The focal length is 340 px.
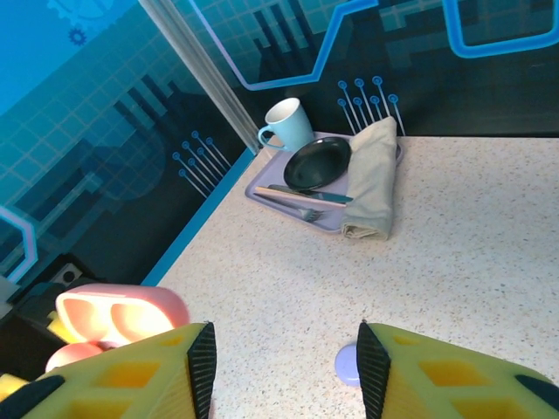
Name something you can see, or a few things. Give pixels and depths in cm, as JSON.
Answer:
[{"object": "black plate", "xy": [319, 163], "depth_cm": 71.5}, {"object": "folded beige cloth", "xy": [372, 180], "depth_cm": 58.2}, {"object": "light blue mug", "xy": [289, 123], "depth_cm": 72.0}]

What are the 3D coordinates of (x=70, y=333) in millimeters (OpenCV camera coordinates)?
(-80, 46, 129)

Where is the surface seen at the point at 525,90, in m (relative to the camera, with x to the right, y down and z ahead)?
(0.342, -0.171, 0.472)

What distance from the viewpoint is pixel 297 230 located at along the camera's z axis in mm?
640

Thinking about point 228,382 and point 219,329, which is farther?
point 219,329

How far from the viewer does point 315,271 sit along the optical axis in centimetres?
55.6

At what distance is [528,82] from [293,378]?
1.691 feet

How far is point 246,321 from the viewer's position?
1.841 ft

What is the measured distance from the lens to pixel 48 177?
2.110 ft

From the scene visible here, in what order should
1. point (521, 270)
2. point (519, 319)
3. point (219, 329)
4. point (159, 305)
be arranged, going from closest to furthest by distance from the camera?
point (159, 305) → point (519, 319) → point (521, 270) → point (219, 329)

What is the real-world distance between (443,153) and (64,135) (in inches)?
27.55

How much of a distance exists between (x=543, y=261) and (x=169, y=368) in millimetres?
471

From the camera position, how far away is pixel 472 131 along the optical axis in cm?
56.9

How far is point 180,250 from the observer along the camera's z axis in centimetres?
80.2

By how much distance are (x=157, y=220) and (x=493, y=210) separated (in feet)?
2.23

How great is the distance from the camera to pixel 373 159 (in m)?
0.61

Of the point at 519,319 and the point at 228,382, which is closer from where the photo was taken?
the point at 519,319

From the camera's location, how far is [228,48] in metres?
0.74
